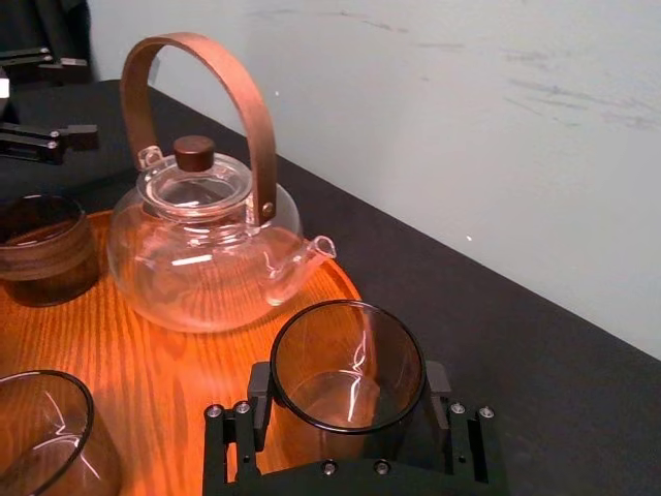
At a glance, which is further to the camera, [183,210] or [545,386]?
[545,386]

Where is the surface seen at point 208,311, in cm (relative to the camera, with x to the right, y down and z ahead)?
(-8.4, 3.8, 27.2)

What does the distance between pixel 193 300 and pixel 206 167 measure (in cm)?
8.8

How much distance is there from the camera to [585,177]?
30.6 cm

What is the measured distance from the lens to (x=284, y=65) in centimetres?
48.9

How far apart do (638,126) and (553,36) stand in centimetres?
8.6

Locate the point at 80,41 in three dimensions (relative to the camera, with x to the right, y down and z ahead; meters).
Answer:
(-0.553, -0.465, 0.881)

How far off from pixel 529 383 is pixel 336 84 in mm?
346

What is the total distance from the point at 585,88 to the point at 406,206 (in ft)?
0.64

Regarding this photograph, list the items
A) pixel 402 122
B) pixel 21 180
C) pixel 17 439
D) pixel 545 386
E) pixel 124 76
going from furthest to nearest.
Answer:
1. pixel 21 180
2. pixel 402 122
3. pixel 545 386
4. pixel 124 76
5. pixel 17 439

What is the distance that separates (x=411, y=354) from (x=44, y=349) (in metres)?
0.25

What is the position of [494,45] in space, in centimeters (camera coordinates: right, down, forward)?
(12.6, -16.3, 31.5)

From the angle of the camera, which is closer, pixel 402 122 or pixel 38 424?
pixel 38 424

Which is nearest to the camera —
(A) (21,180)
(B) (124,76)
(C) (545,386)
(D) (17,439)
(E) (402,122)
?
(D) (17,439)

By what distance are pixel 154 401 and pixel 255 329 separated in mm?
82

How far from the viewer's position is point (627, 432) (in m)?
0.26

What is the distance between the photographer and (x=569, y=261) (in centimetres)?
34.0

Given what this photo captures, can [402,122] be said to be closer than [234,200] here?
No

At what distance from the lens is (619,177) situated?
291 mm

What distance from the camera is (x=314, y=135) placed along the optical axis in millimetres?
497

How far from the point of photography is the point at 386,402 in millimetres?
197

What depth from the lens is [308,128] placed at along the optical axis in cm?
50.0

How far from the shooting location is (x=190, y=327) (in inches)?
10.92
